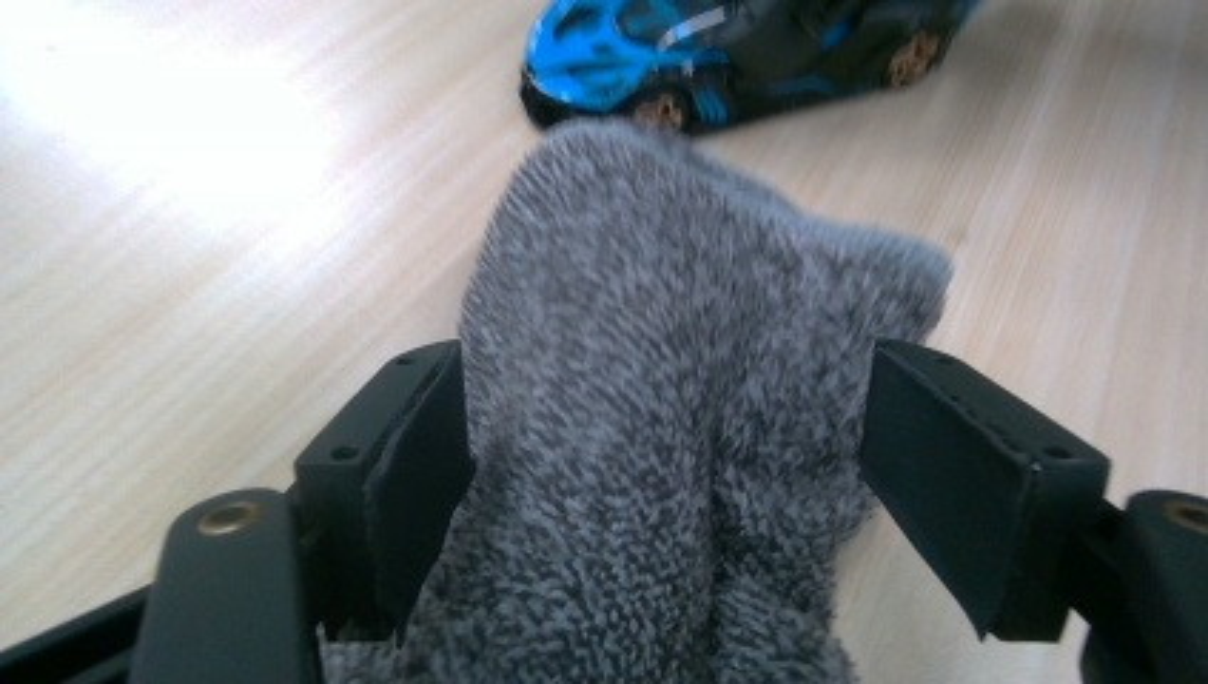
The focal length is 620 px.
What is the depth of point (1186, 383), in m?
0.144
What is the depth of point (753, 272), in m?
0.119
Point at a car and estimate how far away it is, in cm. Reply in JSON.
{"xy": [690, 64], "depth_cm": 17.7}
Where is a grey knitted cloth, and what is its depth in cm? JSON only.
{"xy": [676, 314], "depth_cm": 10.7}
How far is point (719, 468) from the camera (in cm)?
10.5
